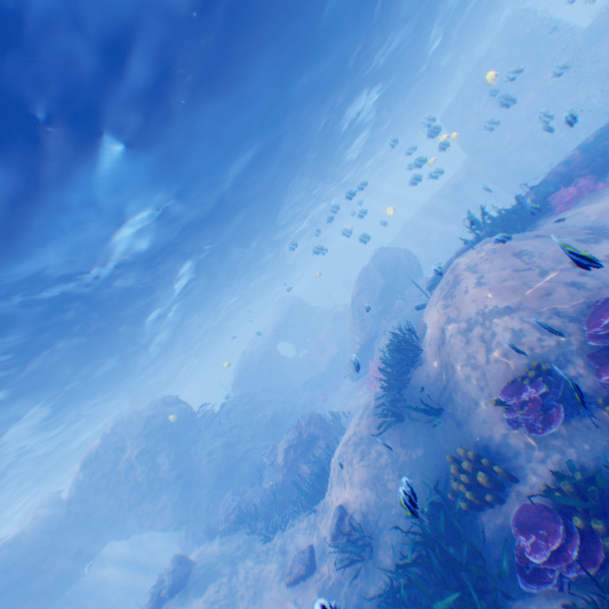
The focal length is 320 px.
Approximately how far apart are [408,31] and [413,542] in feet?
72.3

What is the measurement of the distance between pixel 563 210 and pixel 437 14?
1555cm

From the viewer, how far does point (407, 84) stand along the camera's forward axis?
23106mm

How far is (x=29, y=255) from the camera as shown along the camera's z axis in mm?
9053

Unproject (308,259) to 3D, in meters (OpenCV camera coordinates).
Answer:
(0.59, -6.92, 49.56)

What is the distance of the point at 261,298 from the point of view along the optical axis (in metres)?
43.6

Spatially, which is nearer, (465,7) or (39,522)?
(39,522)

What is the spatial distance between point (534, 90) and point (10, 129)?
1250 inches

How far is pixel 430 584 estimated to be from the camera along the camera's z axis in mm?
6324

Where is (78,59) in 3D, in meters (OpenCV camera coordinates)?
(-4.56, -4.94, 6.45)

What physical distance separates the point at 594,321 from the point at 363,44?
49.2ft

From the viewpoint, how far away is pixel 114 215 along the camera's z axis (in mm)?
10459

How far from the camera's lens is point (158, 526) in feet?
61.4

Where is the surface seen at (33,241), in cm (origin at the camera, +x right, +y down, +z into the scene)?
(-753, -174, 882)

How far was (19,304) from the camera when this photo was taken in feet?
33.3

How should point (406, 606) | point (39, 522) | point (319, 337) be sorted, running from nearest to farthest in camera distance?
point (406, 606) < point (39, 522) < point (319, 337)

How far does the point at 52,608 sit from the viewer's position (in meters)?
15.9

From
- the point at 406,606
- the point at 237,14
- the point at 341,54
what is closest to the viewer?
the point at 406,606

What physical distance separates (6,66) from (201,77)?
15.4 feet

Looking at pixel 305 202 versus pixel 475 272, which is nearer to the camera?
pixel 475 272

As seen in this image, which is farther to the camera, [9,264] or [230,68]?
[230,68]

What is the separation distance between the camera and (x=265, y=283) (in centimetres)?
3799

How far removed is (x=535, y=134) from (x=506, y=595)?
97.7 feet
